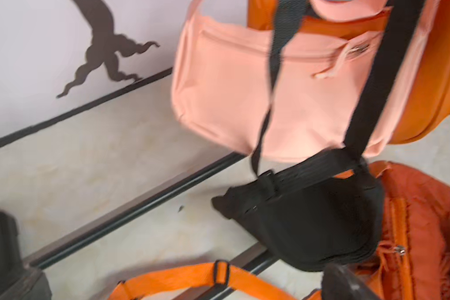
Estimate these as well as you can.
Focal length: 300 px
Prompt: If a marble started at the black bag at pixel <312, 215> and rolled straight toward the left edge of the photo, would it cross the photo's centre line?
Response: yes

Prompt: Were the black bag at pixel <312, 215> exchanged with an item placed at the very middle of the picture, in which direction, left or right, would the black bag at pixel <312, 215> be carried?
Response: left

